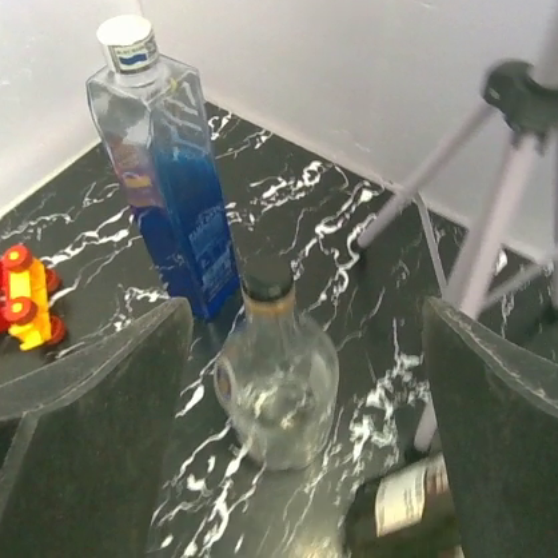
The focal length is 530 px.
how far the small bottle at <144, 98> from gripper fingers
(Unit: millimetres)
~241 mm.
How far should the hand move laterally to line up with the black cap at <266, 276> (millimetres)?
Left by 22 mm.
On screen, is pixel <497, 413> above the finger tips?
No.
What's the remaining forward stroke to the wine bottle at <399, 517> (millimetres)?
~7 mm.
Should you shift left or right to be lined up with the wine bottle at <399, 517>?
Right.
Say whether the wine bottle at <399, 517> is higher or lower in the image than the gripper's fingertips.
Lower.
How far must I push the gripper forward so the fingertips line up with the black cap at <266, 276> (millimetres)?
~86 mm.
